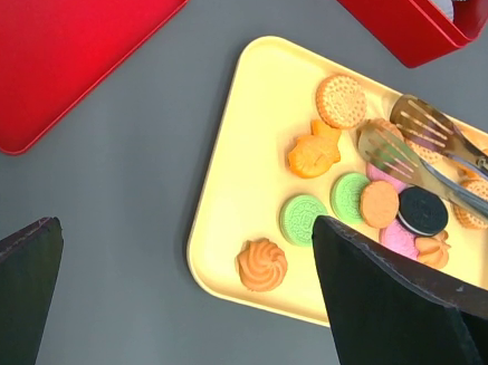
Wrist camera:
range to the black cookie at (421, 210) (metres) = 0.384
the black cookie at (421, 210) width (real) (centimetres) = 4.5
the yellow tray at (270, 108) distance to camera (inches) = 14.6
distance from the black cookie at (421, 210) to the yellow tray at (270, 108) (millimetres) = 163
